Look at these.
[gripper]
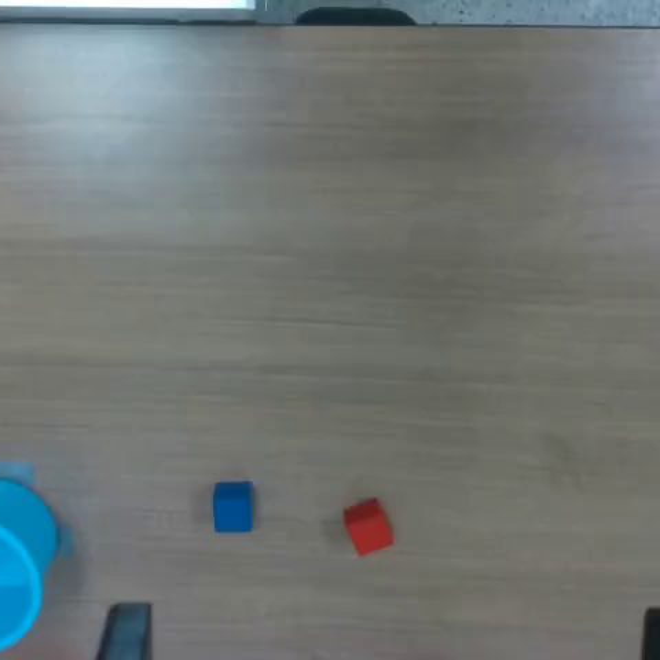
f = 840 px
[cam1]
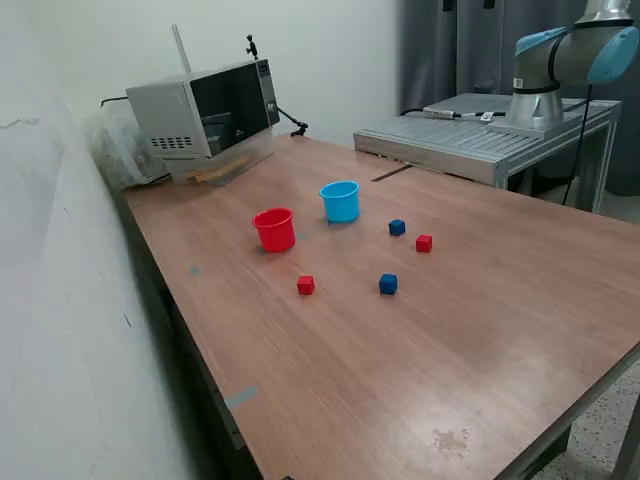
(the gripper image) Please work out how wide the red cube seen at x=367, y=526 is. approx. 2.9 centimetres
